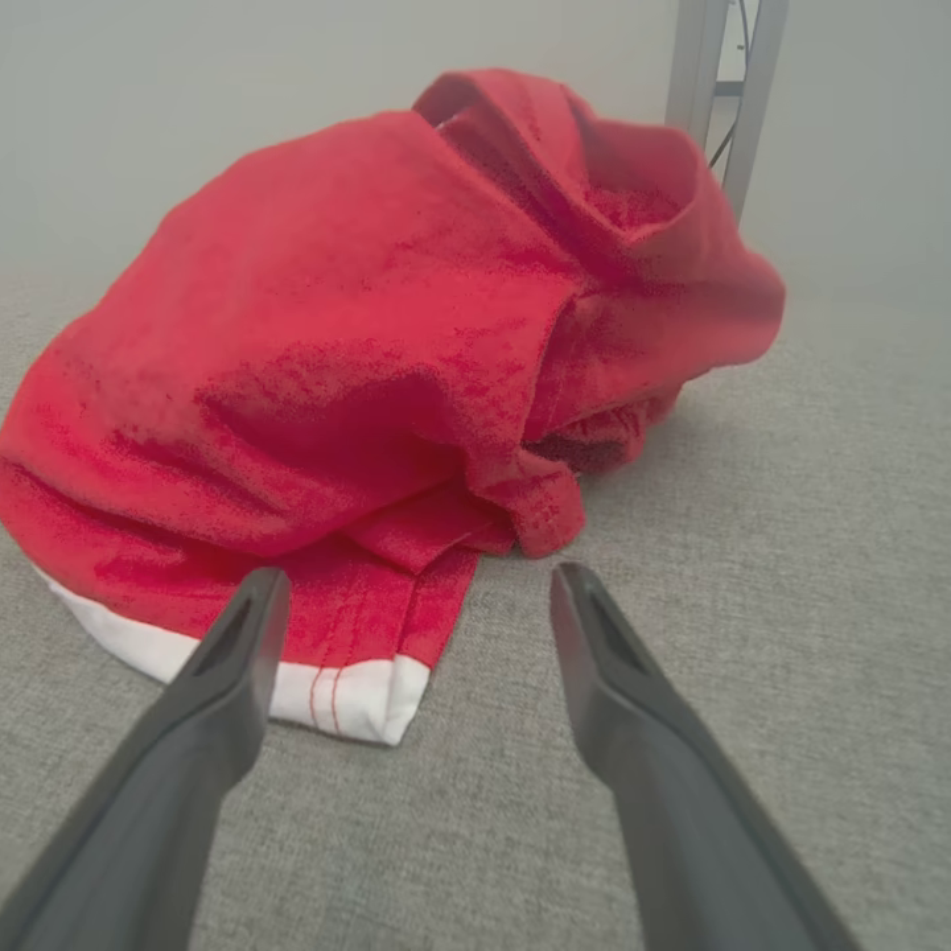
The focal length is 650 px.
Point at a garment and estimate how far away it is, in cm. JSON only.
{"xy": [357, 345], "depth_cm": 11.8}
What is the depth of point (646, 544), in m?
0.165
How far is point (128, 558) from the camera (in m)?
0.151
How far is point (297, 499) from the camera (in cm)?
13.9
